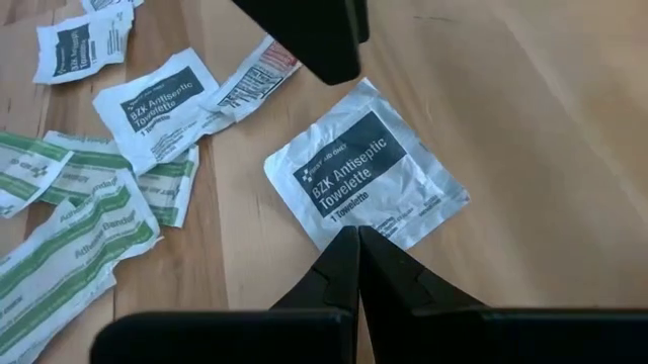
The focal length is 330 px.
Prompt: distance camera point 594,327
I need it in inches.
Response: 1.4 inches

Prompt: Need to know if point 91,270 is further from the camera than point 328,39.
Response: yes

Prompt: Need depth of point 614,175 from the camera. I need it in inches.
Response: 3.7 inches

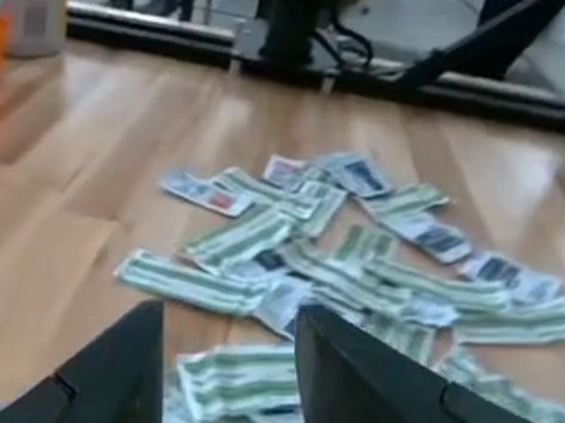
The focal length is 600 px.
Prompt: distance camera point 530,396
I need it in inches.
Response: 12.8 inches

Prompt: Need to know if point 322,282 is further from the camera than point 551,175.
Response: no

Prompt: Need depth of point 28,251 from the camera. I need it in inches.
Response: 13.2 inches

